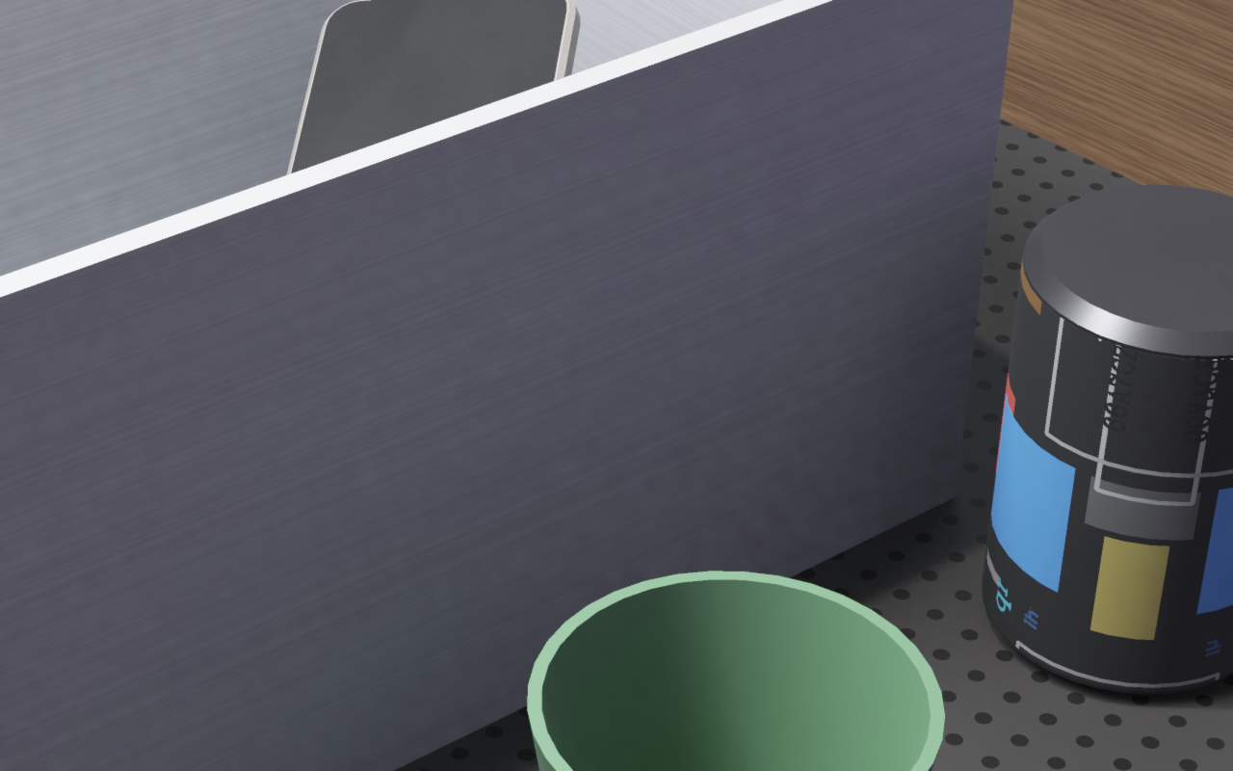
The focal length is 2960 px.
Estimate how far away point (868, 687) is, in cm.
64.4
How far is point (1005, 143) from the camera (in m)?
0.970
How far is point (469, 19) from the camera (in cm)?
79.8
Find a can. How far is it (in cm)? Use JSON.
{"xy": [1119, 445], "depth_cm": 69.8}
